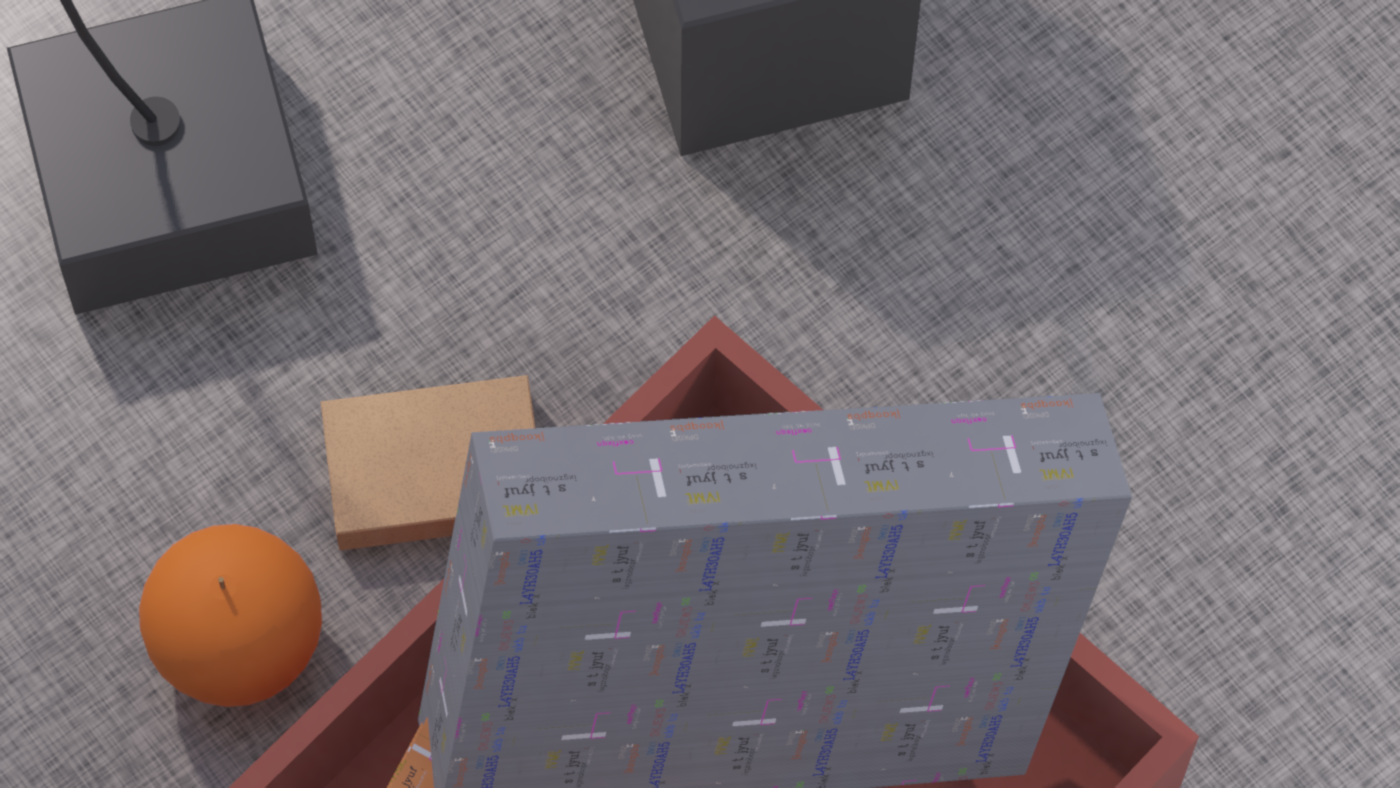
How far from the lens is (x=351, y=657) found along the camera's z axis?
2.07 metres

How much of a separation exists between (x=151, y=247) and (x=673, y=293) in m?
0.25

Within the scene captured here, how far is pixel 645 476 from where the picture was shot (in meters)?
1.79

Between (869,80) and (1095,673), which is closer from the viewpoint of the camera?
(1095,673)

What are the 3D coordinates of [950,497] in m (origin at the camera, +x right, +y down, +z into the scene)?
(0.103, 0.043, 1.812)

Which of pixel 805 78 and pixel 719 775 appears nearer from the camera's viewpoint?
pixel 719 775

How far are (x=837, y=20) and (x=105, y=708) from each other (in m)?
0.47

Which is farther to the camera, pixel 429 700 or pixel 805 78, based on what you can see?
pixel 805 78

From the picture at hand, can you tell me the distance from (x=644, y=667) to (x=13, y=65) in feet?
1.59

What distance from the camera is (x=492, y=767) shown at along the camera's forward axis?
1899 millimetres

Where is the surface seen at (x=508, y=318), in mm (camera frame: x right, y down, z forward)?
(-93, -37, 2136)

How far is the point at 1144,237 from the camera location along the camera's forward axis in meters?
2.15

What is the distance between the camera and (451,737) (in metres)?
1.88

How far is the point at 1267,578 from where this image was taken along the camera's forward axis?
6.848 ft

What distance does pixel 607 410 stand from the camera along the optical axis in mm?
2118

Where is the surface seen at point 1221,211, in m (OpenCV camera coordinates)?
(0.257, -0.090, 2.160)

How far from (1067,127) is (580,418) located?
0.29 m

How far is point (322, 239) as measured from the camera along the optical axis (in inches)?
84.68

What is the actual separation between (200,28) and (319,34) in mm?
87

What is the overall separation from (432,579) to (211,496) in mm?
115

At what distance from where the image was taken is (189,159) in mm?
2097
